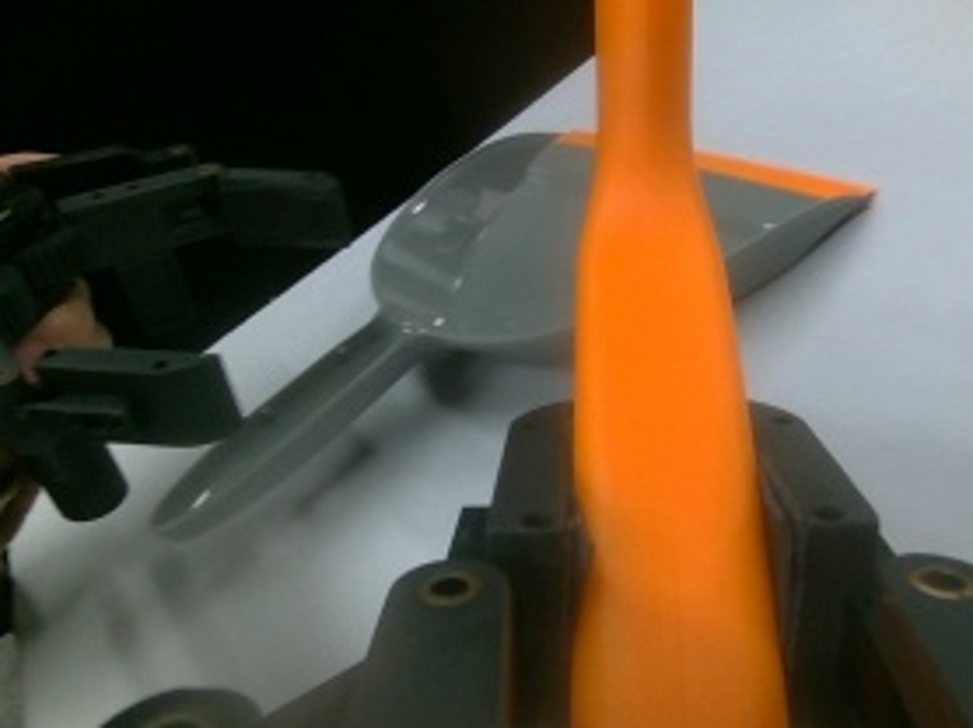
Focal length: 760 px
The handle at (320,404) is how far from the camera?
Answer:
10.0 inches.
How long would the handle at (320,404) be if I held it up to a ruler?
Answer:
3.9 inches.
